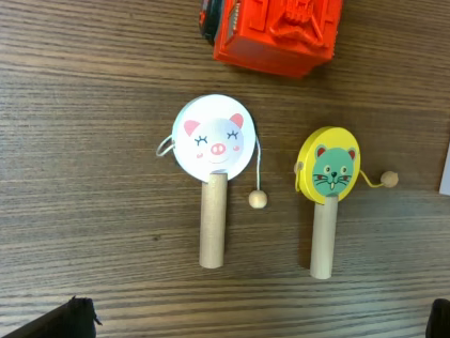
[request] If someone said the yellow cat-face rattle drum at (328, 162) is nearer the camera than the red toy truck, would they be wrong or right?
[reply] wrong
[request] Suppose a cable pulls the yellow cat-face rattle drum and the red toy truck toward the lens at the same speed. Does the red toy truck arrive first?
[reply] yes
